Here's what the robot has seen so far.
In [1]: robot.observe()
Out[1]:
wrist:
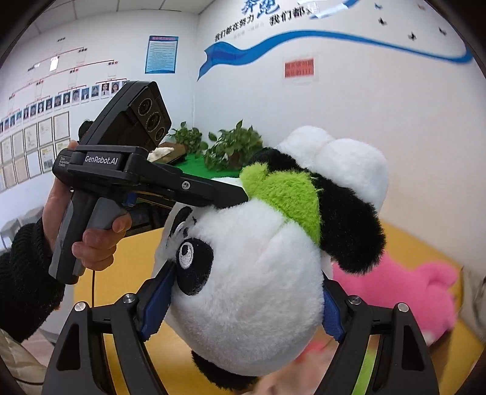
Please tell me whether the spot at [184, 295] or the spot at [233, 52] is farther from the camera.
The spot at [233, 52] is farther.
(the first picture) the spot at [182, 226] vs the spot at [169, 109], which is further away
It would be the spot at [169, 109].
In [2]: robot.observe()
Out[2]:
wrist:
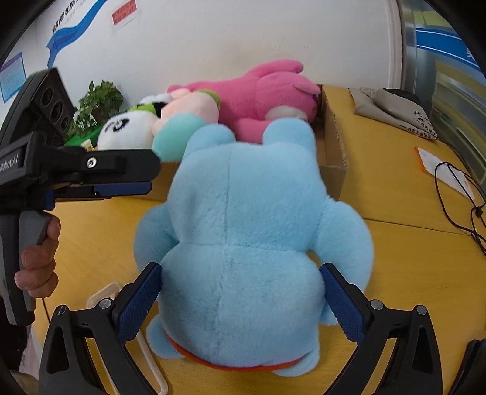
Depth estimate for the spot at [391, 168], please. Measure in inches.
Maybe 9.9 inches.
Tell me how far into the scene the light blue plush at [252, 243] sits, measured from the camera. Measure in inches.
4.1 inches.
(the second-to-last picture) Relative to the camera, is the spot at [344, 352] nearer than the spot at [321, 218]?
yep
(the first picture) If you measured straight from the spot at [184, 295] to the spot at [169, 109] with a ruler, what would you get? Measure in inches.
I'd say 91.5 inches.
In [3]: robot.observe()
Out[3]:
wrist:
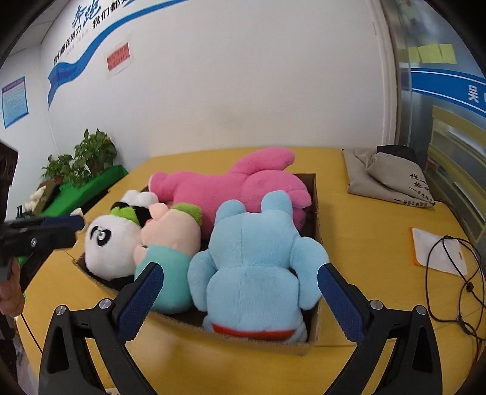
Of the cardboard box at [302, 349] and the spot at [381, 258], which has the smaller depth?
Should be the cardboard box at [302, 349].
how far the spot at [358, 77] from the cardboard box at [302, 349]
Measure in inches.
35.6 inches
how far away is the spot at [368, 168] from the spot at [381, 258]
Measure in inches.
Somewhere around 11.8 inches.
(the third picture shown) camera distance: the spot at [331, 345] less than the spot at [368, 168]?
yep
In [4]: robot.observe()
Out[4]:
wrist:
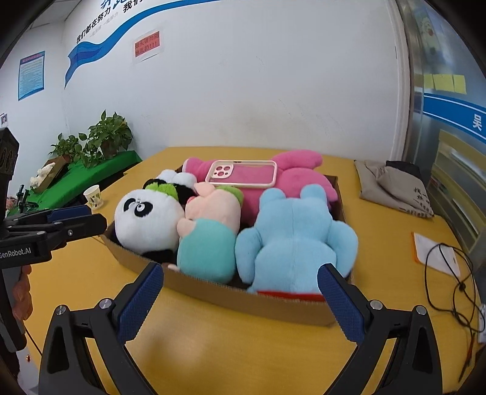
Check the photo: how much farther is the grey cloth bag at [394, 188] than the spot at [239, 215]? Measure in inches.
The gap is 5.5 inches.
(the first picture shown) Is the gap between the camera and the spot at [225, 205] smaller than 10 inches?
yep
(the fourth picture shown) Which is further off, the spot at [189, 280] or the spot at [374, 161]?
The spot at [374, 161], I'd say.
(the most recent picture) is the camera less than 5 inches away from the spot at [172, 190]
nope
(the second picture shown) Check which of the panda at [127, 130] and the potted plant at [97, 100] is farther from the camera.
The potted plant, by depth.
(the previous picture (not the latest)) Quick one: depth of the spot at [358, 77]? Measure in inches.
20.6 inches or so.
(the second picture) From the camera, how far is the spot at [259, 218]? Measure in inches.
Approximately 4.1 inches.
